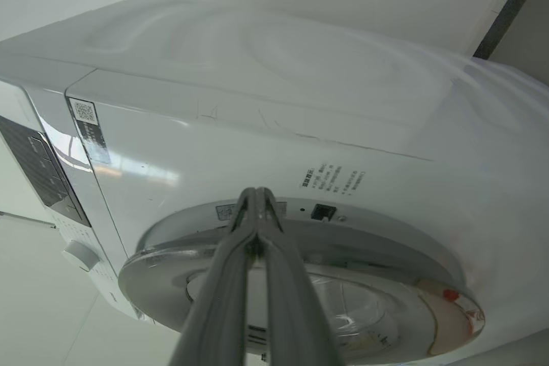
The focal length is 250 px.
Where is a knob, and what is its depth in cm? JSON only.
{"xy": [79, 254], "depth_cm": 38.1}
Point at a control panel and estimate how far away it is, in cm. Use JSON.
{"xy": [38, 163], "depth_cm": 26.1}
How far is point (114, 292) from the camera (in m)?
0.49
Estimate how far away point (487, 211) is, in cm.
21.9
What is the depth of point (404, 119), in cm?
25.1
